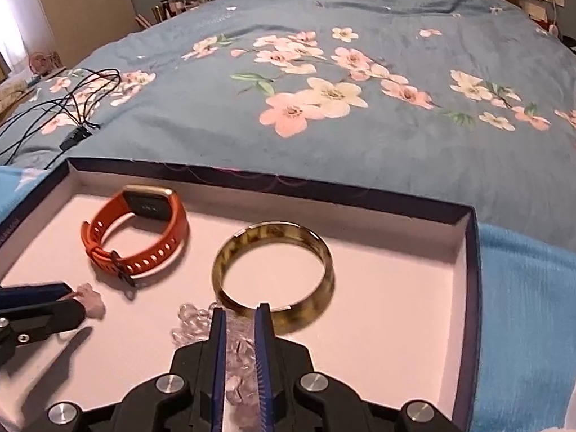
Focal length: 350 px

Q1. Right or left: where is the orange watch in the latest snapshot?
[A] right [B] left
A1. B

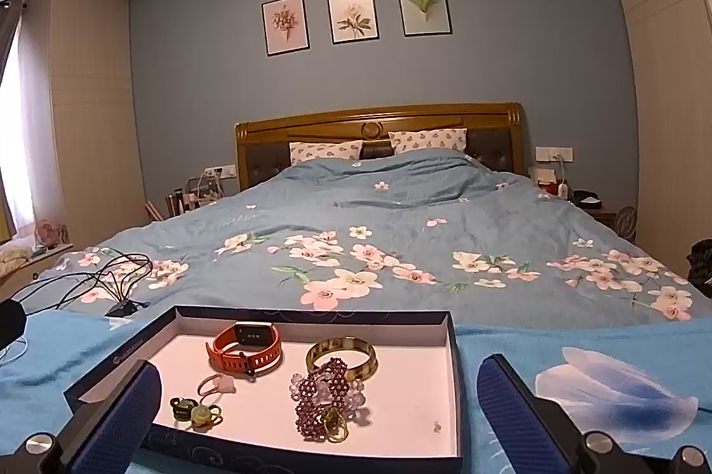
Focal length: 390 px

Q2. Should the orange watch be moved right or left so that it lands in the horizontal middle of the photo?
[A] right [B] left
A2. A

